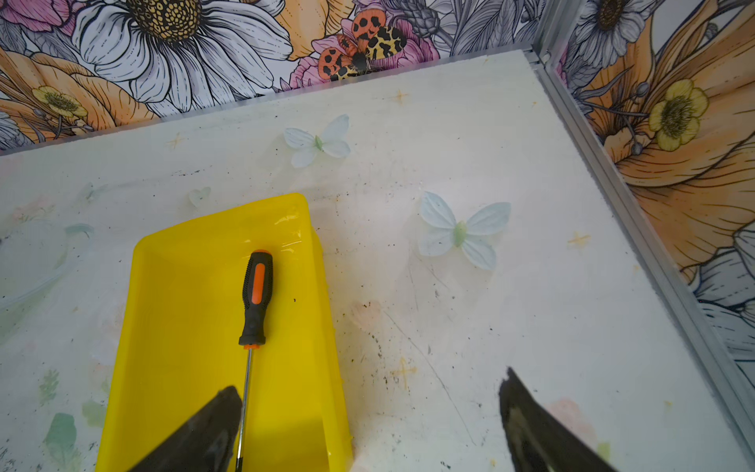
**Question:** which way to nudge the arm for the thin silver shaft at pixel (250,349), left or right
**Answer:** left

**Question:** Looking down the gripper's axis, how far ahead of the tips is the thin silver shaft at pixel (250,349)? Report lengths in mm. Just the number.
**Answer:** 143

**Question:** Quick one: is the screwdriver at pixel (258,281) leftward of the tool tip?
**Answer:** yes

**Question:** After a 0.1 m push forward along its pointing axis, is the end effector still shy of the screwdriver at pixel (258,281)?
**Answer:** yes

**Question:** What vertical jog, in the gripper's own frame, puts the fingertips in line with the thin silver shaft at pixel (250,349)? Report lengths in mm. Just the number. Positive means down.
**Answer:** 128

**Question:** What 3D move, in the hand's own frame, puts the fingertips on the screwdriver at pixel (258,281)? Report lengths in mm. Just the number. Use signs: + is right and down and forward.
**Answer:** (-117, 70, 177)

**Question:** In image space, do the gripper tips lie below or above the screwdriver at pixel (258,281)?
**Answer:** below

